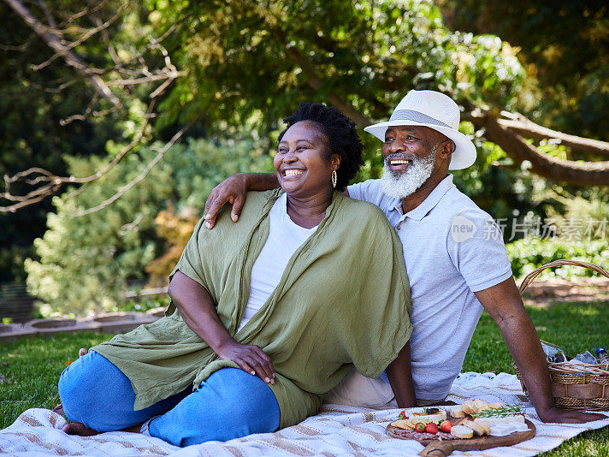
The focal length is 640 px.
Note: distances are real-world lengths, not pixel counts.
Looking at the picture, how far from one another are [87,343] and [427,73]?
15.1 ft

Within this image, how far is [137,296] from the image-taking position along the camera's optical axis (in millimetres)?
11231

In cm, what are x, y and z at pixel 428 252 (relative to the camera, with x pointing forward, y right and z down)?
(355, 68, 13)

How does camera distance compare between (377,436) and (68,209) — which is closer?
(377,436)

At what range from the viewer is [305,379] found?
11.4 ft

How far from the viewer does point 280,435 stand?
3095 millimetres

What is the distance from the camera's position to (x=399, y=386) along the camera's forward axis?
3632 millimetres

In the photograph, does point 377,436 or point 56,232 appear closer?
point 377,436

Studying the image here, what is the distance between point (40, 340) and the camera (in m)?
7.20

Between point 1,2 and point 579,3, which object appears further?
point 1,2

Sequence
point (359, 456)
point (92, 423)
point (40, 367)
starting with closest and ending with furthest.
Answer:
point (359, 456)
point (92, 423)
point (40, 367)

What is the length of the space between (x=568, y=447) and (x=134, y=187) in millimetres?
14375

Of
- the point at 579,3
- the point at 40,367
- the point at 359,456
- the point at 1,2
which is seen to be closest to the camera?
the point at 359,456

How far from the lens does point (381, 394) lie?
12.5 feet

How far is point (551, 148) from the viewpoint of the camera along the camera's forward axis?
8.55 m

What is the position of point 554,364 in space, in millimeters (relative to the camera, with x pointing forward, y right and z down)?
(3423, 1323, 717)

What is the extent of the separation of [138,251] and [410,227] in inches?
513

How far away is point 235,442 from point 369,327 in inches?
39.2

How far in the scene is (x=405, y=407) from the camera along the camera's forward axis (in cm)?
363

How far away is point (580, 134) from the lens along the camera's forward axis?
12.2m

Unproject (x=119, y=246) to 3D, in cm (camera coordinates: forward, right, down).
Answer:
(1641, -473, 47)

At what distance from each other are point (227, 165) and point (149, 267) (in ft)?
10.4

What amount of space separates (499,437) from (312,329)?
105cm
